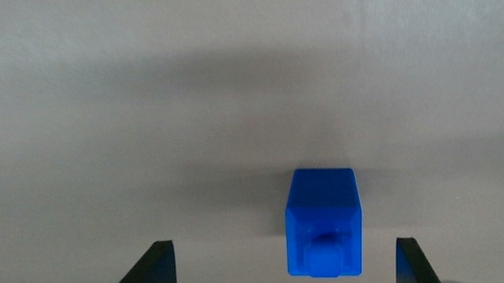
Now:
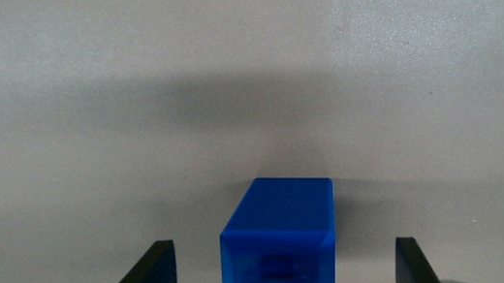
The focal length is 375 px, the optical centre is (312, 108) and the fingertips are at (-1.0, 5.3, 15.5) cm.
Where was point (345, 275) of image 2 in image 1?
[365, 238]
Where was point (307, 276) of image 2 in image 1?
[344, 236]
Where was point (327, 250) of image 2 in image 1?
[356, 219]
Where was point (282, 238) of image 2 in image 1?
[327, 211]
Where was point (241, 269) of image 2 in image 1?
[301, 232]
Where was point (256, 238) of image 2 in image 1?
[309, 212]
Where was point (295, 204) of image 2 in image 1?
[331, 187]
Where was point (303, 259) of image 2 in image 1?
[341, 225]
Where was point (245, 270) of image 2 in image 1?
[304, 233]
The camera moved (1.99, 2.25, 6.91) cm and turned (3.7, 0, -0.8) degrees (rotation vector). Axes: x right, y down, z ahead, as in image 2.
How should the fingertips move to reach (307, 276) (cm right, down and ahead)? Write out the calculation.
In image 1: (344, 236)
Lens distortion: small
Without the rotation = (344, 236) rotated by (-3.7, 0, 0.8) degrees = (343, 264)
Parallax in x = 343 − 307 = 36 px
Pixels from centre = 343 − 312 = 31 px
Depth = (focal length × move right − pixels from centre × move ahead) / parallax = (375 × 1.99 − 31 × 6.91) / 36 = (746.25 − 214.21) / 36 = 532.04 / 36 = 14.8 cm
Right of the camera = (x − centre x) × depth / focal length = (307 − 312) × 14.8 / 375 = -0.2 cm
Down from the camera = (y − centre y) × depth / focal length = (276 − 108) × 14.8 / 375 = 6.6 cm
From the fingertips = (right, down, depth) − fingertips = (-0.2, 6.6, 14.8) − (-1.0, 5.3, 15.5) = (0.8, 1.3, -0.7) cm
Would the fingertips close on that exact spot? maybe
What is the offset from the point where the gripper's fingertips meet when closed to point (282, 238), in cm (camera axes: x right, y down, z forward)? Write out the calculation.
In image 1: (327, 211)
Lens distortion: small
Without the rotation = (327, 211) rotated by (-3.7, 0, 0.8) degrees = (326, 238)
Parallax in x = 326 − 282 = 44 px
Pixels from centre = 326 − 312 = 14 px
Depth = (focal length × move right − pixels from centre × move ahead) / parallax = (375 × 1.99 − 14 × 6.91) / 44 = (746.25 − 96.74) / 44 = 649.51 / 44 = 14.8 cm
Right of the camera = (x − centre x) × depth / focal length = (282 − 312) × 14.8 / 375 = -1.2 cm
Down from the camera = (y − centre y) × depth / focal length = (238 − 108) × 14.8 / 375 = 5.1 cm
From the fingertips = (right, down, depth) − fingertips = (-1.2, 5.1, 14.8) − (-1.0, 5.3, 15.5) = (-0.2, -0.2, -0.7) cm
Would the fingertips close on that exact spot? yes
